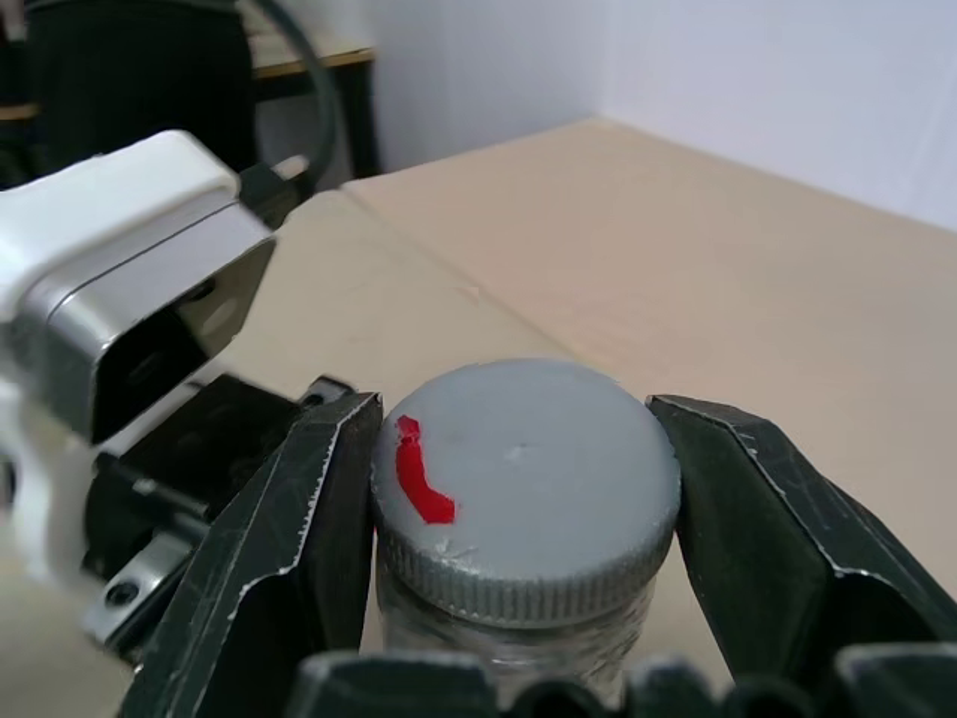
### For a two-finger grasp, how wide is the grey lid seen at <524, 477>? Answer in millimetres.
43 millimetres

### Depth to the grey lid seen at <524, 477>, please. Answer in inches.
3.2 inches

